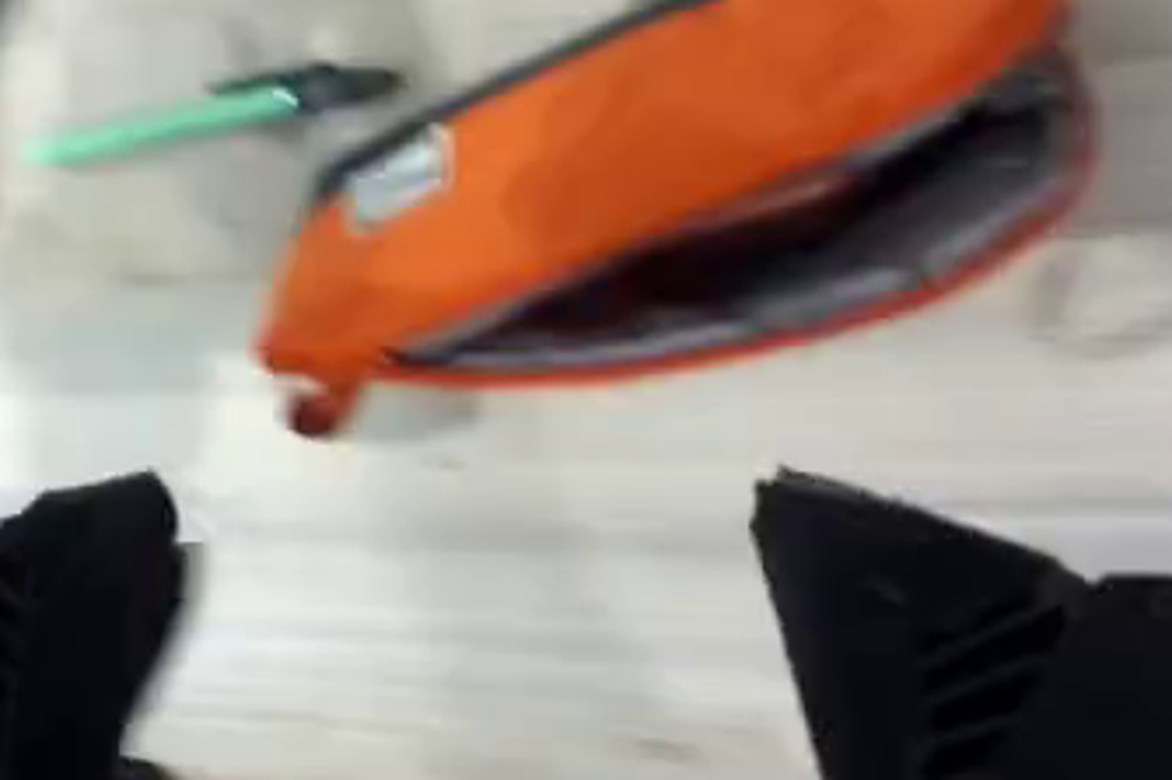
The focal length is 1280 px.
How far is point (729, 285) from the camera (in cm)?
30.4
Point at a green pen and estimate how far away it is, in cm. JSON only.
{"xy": [295, 92], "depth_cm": 40.6}
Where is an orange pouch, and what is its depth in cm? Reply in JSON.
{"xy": [732, 180], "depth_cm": 28.1}
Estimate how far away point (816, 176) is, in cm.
28.6
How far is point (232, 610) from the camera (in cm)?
54.1
